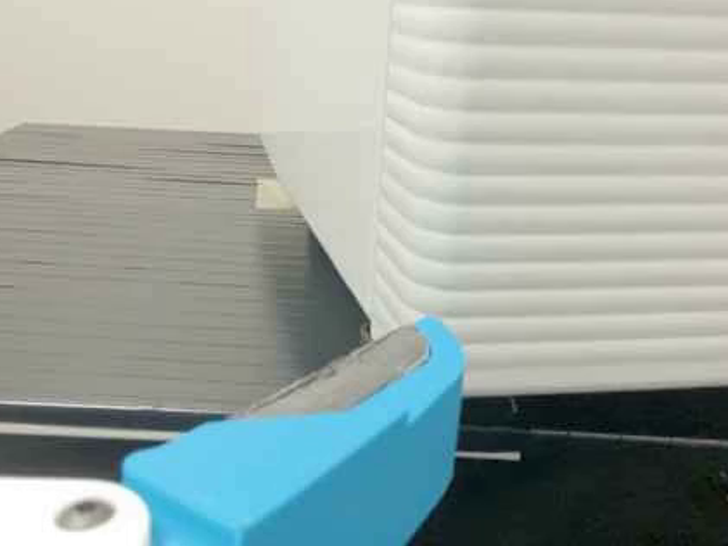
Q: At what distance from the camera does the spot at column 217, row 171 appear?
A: About 66.2 cm.
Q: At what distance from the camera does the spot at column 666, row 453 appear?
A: About 28.5 cm.
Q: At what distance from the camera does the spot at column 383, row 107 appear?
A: About 21.4 cm.
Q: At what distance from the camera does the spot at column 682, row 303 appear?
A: About 21.1 cm.
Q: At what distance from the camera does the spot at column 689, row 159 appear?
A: About 19.6 cm.
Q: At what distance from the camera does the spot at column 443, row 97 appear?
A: About 18.1 cm.
